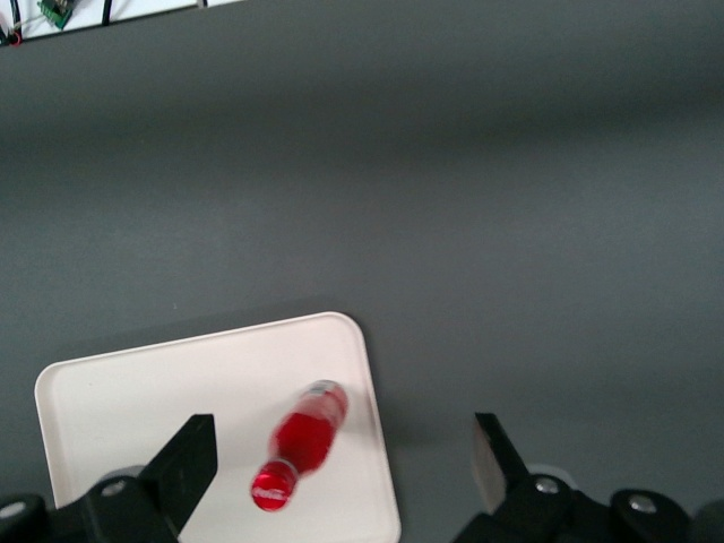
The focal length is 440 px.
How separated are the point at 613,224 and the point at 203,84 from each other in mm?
442

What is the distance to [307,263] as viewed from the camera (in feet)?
1.47

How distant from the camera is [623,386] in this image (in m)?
0.43

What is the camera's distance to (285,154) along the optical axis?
0.45m

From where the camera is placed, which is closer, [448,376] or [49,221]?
[448,376]

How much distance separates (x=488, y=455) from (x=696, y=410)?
0.43 metres

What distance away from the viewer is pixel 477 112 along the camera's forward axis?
0.43 meters

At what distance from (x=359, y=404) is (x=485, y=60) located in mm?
369

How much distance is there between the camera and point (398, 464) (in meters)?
0.44

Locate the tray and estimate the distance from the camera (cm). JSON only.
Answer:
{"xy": [147, 396], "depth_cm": 46.4}

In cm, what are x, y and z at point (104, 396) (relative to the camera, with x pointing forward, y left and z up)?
(46.7, 28.4, -13.4)

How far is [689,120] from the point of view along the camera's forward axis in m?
0.42

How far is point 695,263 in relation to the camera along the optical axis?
16.55 inches

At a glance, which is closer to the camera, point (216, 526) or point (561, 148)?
point (561, 148)

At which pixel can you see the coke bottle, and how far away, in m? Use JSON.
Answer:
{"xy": [303, 438], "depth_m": 0.310}

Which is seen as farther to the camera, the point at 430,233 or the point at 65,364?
the point at 65,364

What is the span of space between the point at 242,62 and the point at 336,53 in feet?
0.32

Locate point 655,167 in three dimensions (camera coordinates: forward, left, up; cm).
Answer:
(42.2, -28.2, 10.2)

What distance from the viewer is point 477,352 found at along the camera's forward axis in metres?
0.44
